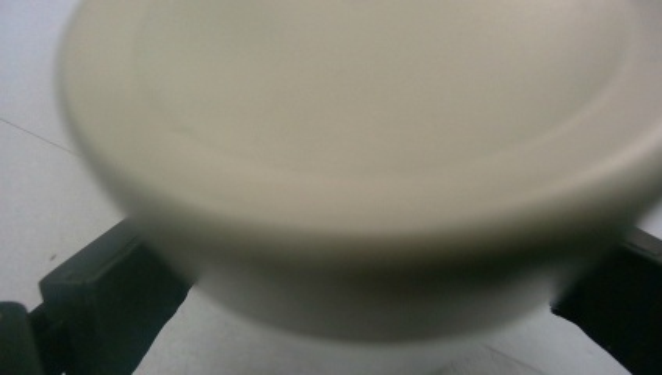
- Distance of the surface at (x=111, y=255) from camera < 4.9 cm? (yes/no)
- No
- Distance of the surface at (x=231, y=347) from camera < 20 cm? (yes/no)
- Yes
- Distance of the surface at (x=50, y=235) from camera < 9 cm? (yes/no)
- No
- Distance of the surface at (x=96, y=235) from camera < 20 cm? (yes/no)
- Yes
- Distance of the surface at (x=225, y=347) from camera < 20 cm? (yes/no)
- Yes
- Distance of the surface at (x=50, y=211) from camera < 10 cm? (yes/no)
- No
